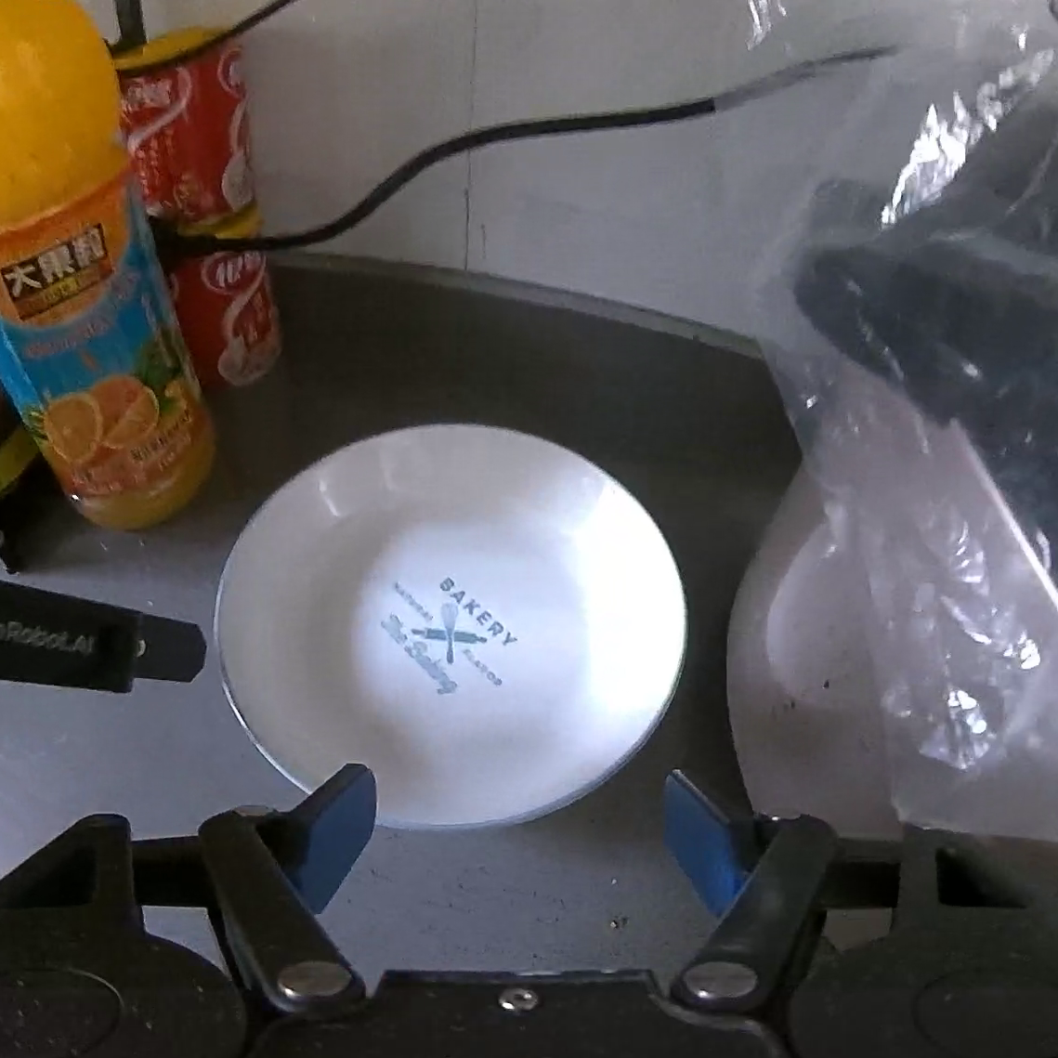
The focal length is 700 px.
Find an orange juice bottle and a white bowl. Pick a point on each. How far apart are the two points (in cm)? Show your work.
Orange juice bottle: pixel (12, 149), depth ≈ 14.0 cm
White bowl: pixel (455, 609), depth ≈ 28.8 cm
Offset in the image plane ≈ 19.7 cm
Depth offset = 28.8 − 14.0 = 14.8 cm
Straight-line distance = √(offset in the image plane² + depth offset²) = √(19.7² + 14.8²) = 24.6 cm
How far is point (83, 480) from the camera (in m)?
0.265
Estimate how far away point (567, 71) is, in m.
0.237
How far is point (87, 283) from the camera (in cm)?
19.5
